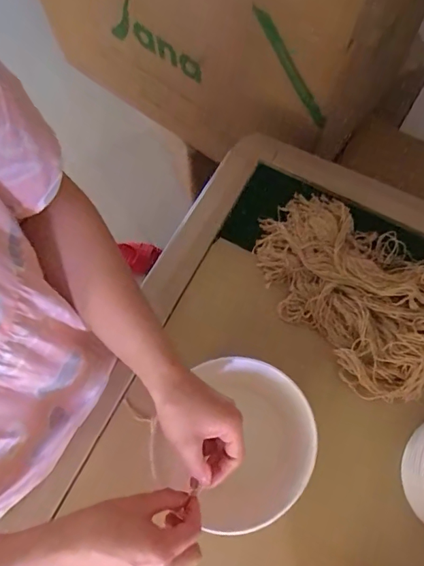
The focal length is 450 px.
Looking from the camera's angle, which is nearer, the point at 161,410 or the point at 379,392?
the point at 161,410

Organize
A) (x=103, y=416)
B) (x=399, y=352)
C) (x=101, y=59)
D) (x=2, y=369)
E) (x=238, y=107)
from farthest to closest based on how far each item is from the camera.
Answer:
(x=101, y=59) → (x=238, y=107) → (x=103, y=416) → (x=399, y=352) → (x=2, y=369)

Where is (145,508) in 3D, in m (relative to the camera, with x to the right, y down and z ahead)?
(-0.056, 0.191, 0.372)

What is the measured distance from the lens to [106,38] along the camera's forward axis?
2.876 ft

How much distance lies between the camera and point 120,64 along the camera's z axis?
908mm

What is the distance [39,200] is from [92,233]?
6.5cm

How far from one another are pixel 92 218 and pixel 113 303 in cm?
8.2

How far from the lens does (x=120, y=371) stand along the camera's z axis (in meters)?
0.600

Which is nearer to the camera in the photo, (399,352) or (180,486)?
(180,486)

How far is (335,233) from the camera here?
1.905ft

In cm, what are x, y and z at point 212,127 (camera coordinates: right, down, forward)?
(0.3, -29.5, 87.8)

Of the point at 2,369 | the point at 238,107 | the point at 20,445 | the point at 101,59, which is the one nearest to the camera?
the point at 2,369

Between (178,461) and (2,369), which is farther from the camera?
(178,461)

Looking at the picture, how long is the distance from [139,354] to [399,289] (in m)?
0.337

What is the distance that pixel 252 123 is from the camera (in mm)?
813

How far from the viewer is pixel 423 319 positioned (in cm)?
53.3

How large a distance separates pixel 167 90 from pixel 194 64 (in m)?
0.104

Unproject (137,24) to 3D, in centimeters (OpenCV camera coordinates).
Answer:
(-12.6, -44.0, 80.6)

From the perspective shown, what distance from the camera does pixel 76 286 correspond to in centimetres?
40.1

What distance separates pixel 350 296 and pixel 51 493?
451mm

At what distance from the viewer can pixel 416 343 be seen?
522 mm

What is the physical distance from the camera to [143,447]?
60.2cm

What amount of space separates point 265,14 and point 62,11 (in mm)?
483
